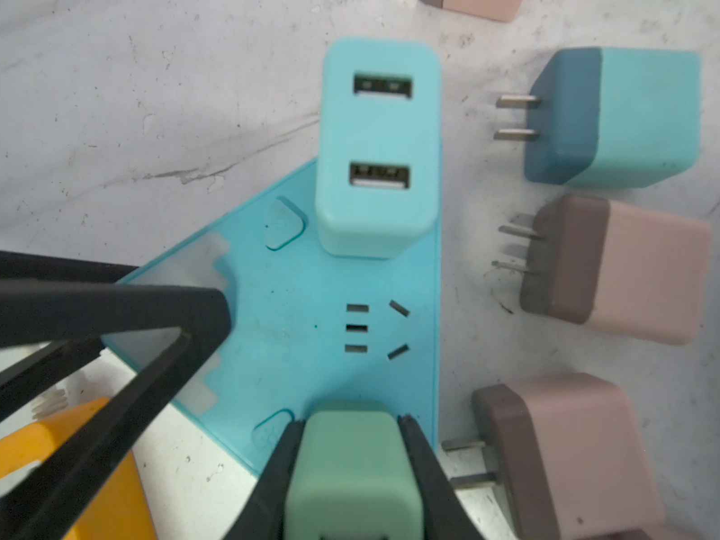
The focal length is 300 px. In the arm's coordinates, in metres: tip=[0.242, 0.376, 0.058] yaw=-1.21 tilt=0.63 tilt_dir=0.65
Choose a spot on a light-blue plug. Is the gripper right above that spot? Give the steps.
Light-blue plug: at (379, 156)
Spot straight below the gripper: (345, 434)
Offset right in the picture ≈ 0.015 m
Offset up in the picture ≈ 0.066 m
Picture right, in the arm's axes = (cos(yaw), sin(yaw)) = (cos(-1.21), sin(-1.21)) = (0.353, -0.936)
Picture up, in the arm's axes = (-sin(yaw), cos(yaw)) = (0.936, 0.353)
Move = offset right × picture right + offset up × picture up = 0.015 × (0.353, -0.936) + 0.066 × (0.936, 0.353) = (0.067, 0.009) m
Target = tip + move = (0.242, 0.376) + (0.067, 0.009) = (0.309, 0.385) m
Length of the move = √(0.067² + 0.009²) = 0.068 m
Lined up (within 0.02 m)? 0.068 ≥ 0.02, so no
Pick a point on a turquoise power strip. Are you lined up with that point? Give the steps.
Turquoise power strip: at (337, 323)
Spot straight below the gripper: (345, 434)
Offset right in the picture ≈ -0.003 m
Offset up in the picture ≈ 0.031 m
Picture right, in the arm's axes = (cos(yaw), sin(yaw)) = (cos(-1.21), sin(-1.21)) = (0.353, -0.936)
Picture up, in the arm's axes = (-sin(yaw), cos(yaw)) = (0.936, 0.353)
Move = offset right × picture right + offset up × picture up = -0.003 × (0.353, -0.936) + 0.031 × (0.936, 0.353) = (0.028, 0.014) m
Target = tip + move = (0.242, 0.376) + (0.028, 0.014) = (0.270, 0.390) m
Length of the move = √(0.028² + 0.014²) = 0.031 m
Lined up (within 0.02 m)? 0.031 ≥ 0.02, so no
